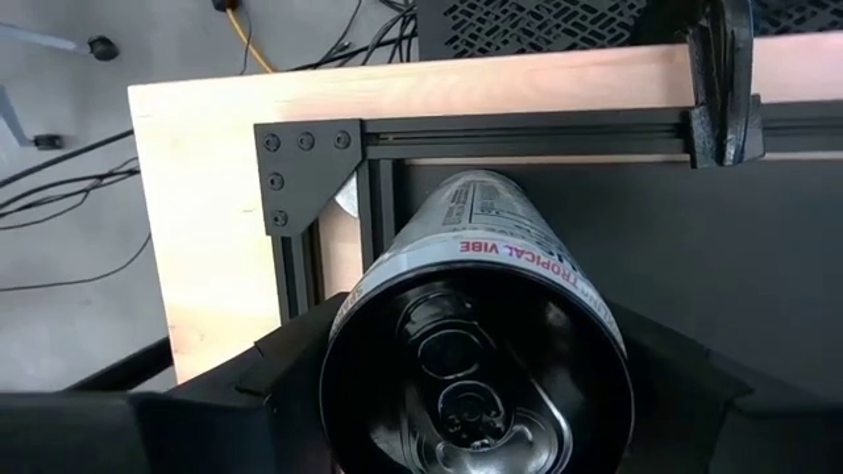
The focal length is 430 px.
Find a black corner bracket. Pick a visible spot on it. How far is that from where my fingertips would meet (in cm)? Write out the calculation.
Where the fingertips would meet: at (464, 315), depth ~ 11.0 cm
Black corner bracket: at (308, 150), depth ~ 21.6 cm
Ahead = object depth - fingertip depth = 21.6 - 11.0 = 10.6 cm
Right of the fingertips ~ -6.9 cm
Down from the fingertips ~ -6.5 cm
Straight-line distance = sqrt(ahead**2 + right**2 + down**2) = sqrt(10.6**2 + (-6.9)**2 + (-6.5)**2) = 14.2 cm
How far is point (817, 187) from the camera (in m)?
0.183
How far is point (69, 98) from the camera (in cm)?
132.9
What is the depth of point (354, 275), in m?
0.248
